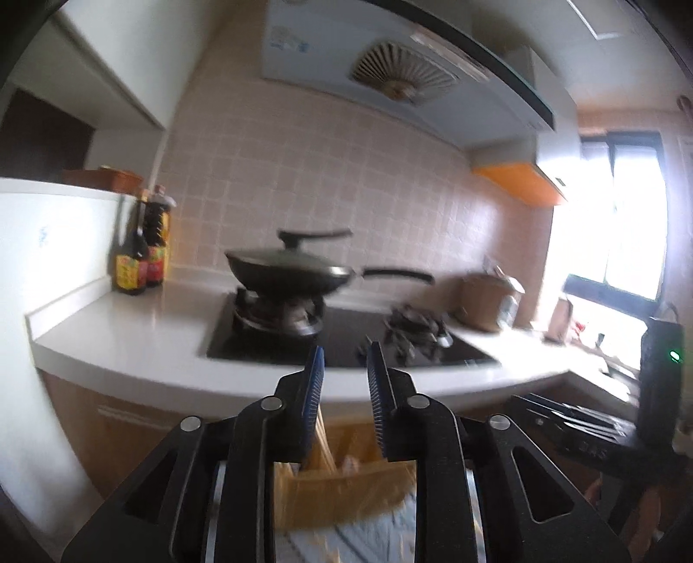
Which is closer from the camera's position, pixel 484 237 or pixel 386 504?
pixel 386 504

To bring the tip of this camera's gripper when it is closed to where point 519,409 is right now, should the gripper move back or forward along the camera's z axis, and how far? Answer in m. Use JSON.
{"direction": "forward", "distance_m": 0.028}

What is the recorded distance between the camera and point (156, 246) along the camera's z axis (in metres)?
0.610

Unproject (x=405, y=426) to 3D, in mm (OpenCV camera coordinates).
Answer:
(18, 43, 74)

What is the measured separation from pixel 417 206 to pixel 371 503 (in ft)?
3.307

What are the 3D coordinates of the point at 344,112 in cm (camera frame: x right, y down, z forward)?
(-1.0, -64.7, 83.5)

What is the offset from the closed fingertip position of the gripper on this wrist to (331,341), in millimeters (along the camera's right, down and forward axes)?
(-33, 87, 466)

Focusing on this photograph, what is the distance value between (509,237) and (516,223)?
0.342ft

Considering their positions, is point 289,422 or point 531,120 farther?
point 531,120

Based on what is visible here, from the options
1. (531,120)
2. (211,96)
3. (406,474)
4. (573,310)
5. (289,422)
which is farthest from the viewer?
(573,310)

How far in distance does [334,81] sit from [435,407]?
3.309 feet

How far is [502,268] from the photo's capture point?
4.146ft

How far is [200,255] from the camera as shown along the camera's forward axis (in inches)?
31.46

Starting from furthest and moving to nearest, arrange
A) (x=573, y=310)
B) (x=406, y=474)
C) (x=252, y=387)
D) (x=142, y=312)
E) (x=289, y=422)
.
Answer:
(x=573, y=310) → (x=142, y=312) → (x=252, y=387) → (x=406, y=474) → (x=289, y=422)

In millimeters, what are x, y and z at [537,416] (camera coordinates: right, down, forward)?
(139, 94, 141)

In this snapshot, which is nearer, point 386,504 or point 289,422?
point 289,422

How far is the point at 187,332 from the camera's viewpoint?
45.0cm

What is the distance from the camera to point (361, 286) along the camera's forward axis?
1018 mm

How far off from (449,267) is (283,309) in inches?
32.41

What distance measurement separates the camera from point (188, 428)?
6.2 centimetres

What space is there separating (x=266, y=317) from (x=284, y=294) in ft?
0.295

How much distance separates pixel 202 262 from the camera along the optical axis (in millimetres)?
807

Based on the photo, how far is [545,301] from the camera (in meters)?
1.189

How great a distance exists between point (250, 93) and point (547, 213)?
1.541m

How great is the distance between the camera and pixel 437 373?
528 millimetres

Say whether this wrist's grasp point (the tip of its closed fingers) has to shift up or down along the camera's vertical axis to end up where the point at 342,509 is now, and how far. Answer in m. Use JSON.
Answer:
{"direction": "down", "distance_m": 0.223}

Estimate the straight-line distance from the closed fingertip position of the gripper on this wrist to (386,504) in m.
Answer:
0.282
